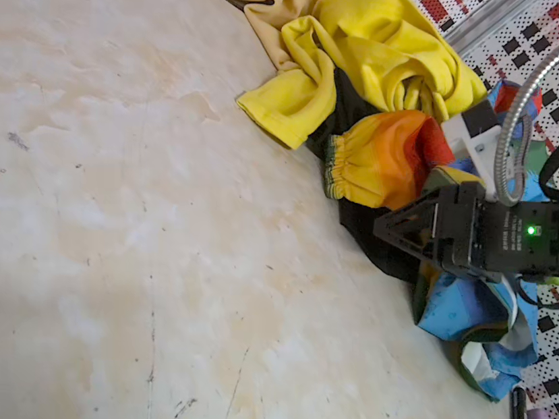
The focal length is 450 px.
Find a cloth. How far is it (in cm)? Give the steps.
Pixel: (381, 160)
Edge pixels: (324, 165), (452, 156)
Apparent size = √((452 - 324)² + (165 - 156)²) = 128 px
Actual size ≈ 12.5 cm
Depth = focal length · actual size / apparent size = 450 · 12.5 / 128 = 43.9 cm
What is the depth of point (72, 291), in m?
0.214
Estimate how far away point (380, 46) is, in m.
0.513
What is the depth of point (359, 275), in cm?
44.4
